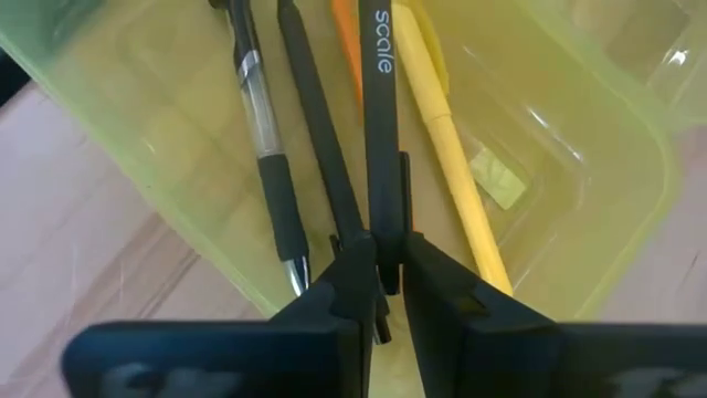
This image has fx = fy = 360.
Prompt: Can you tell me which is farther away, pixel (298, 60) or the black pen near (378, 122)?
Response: pixel (298, 60)

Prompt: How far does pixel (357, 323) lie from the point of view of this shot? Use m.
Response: 0.062 m

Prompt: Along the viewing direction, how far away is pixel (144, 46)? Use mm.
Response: 139 mm

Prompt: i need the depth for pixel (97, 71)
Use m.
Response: 0.134 m

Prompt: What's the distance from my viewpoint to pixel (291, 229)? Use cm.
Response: 12.4 cm

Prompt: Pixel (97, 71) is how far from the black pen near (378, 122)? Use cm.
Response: 11.2 cm

